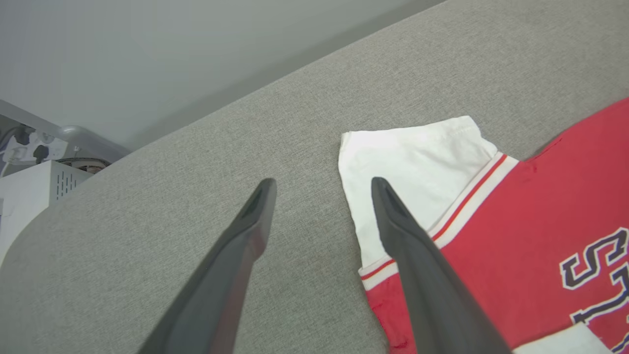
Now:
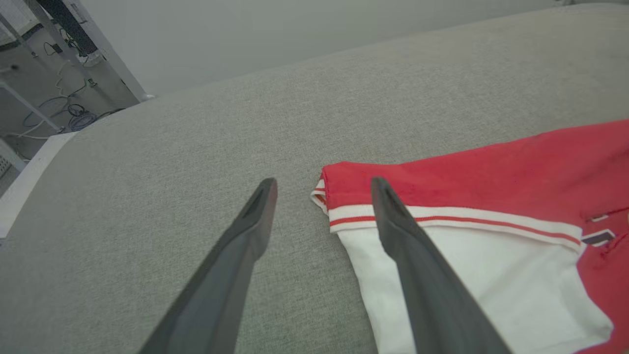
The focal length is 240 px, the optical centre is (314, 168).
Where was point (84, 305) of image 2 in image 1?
out of view
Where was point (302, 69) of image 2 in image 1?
[298, 123]
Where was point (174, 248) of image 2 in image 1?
out of view
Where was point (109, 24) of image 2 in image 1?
out of view
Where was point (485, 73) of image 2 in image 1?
[540, 123]
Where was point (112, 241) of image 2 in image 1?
out of view
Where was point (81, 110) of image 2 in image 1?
out of view
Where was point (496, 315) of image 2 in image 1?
out of view
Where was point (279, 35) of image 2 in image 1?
[228, 16]
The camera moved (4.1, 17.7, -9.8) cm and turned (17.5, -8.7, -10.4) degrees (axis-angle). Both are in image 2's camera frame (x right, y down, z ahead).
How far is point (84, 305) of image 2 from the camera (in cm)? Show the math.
Same point in image 1: out of view, so can't triangulate
Estimated depth ≈ 17.7 cm
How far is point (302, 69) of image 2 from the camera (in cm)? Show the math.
Same point in image 1: (298, 123)
Lens distortion: small
Corrected for the turn = (298, 123) rotated by (-17.5, 8.7, 10.4) degrees = (336, 198)
Parallax in y = 198 - 69 = 129 px
Pixels from centre = 198 - 168 = 30 px
Depth = (focal length * move down - pixels from centre * move ahead) / parallax = (240 * 17.7 - 30 * (-9.8)) / 129 = (4248 - (-294)) / 129 = 4542 / 129 = 35.2 cm
